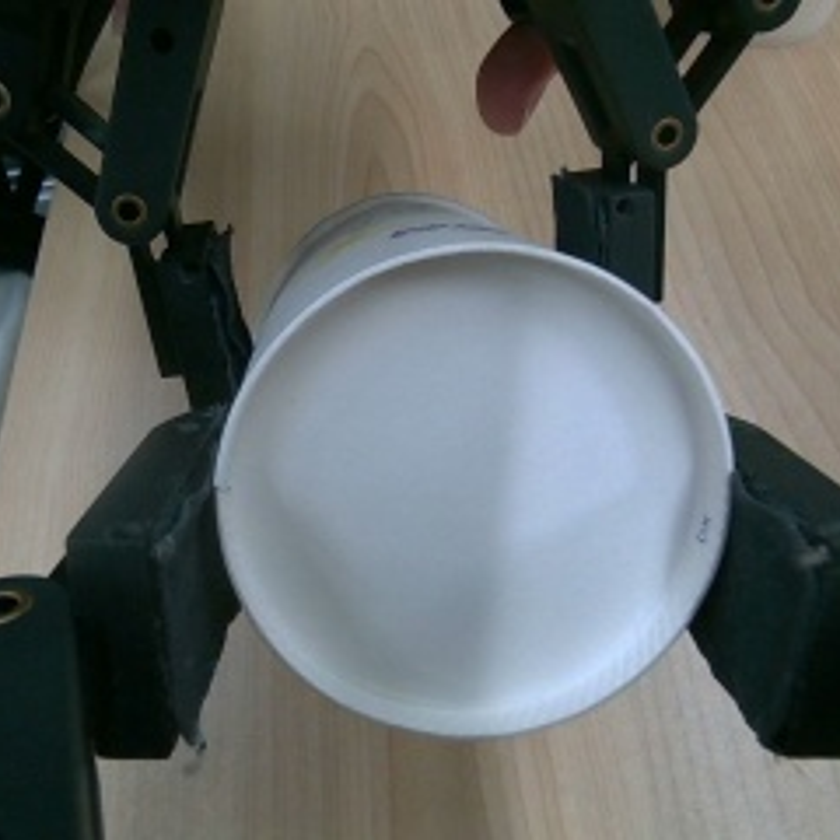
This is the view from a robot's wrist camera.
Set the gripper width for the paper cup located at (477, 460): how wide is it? 0.053 m.
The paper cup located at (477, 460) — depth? 0.079 m.
